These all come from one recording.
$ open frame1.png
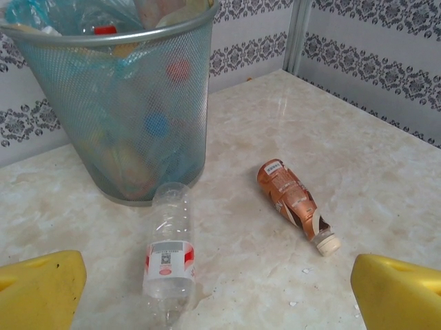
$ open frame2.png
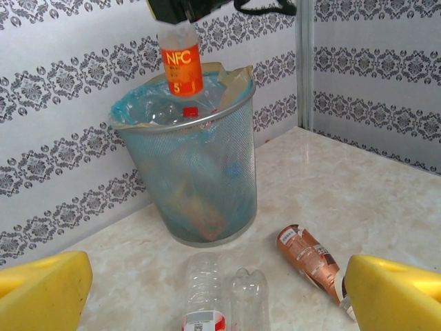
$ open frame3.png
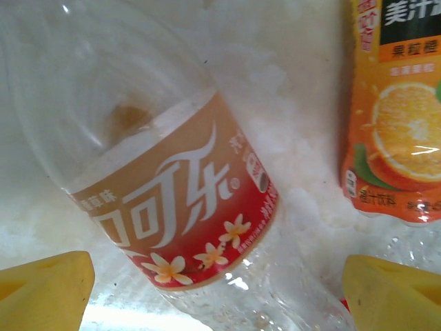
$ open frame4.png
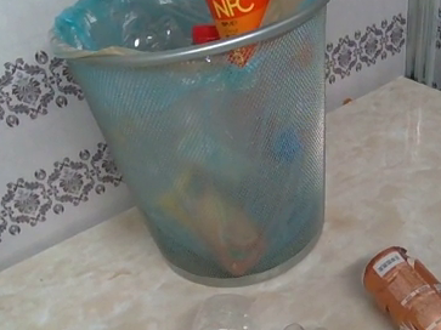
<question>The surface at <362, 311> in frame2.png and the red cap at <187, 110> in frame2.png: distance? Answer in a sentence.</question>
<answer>It's about 19.0 inches.</answer>
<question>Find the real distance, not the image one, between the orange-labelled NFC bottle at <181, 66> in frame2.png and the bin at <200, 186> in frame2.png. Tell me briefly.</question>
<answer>Somewhere around 7.4 inches.</answer>
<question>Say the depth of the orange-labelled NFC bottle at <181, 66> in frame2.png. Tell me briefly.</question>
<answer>Looks like 15.4 inches.</answer>
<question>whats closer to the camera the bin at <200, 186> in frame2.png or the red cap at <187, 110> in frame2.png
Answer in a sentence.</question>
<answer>The bin is in front.</answer>
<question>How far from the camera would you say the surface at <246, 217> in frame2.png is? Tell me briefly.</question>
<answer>Maybe 21.4 inches.</answer>
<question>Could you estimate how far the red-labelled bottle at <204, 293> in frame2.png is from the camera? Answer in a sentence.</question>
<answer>It's 18.2 inches away.</answer>
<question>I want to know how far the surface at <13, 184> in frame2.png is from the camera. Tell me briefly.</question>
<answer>Depth: 20.5 inches.</answer>
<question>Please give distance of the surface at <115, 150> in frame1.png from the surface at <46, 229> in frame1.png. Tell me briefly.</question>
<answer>approx 7.9 inches</answer>
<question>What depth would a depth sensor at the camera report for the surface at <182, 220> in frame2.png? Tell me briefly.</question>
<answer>20.0 inches.</answer>
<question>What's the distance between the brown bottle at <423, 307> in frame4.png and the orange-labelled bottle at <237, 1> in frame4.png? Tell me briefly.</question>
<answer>Looks like 11.9 inches.</answer>
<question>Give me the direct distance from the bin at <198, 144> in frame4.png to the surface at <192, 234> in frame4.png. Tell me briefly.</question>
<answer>Close to 4.6 inches.</answer>
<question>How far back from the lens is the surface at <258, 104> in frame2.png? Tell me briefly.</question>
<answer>Maybe 31.6 inches.</answer>
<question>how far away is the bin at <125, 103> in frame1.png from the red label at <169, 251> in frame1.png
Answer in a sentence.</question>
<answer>I'd say 7.2 inches.</answer>
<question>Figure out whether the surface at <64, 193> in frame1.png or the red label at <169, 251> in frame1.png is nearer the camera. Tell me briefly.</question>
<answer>Looks like the red label at <169, 251> in frame1.png.</answer>
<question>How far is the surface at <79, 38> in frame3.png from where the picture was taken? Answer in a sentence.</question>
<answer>That's 4.3 inches.</answer>
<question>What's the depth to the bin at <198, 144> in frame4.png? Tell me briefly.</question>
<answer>Approximately 15.9 inches.</answer>
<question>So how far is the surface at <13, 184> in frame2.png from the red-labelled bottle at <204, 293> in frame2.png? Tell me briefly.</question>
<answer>Roughly 16.6 inches in a straight line.</answer>
